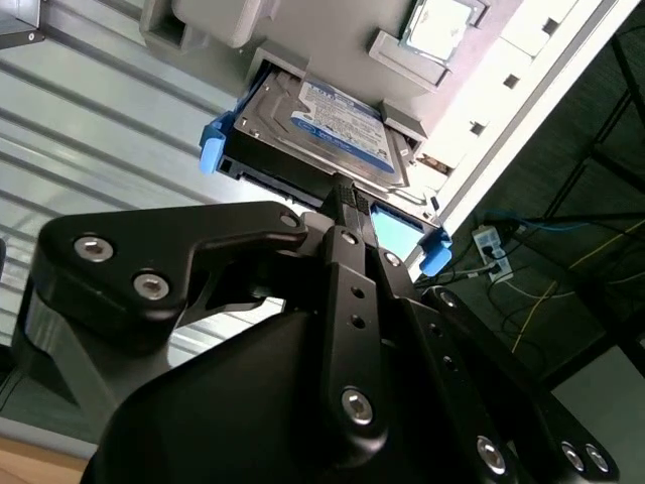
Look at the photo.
Between point (136,77) and point (565,311), the one lying at greater depth is point (565,311).
Between point (399,210) and point (540,426), the one lying at greater depth is point (399,210).
Between point (405,214) and point (276,225), the one lying at greater depth is point (405,214).
The distance from the camera to point (228,394) is 2.5 inches.
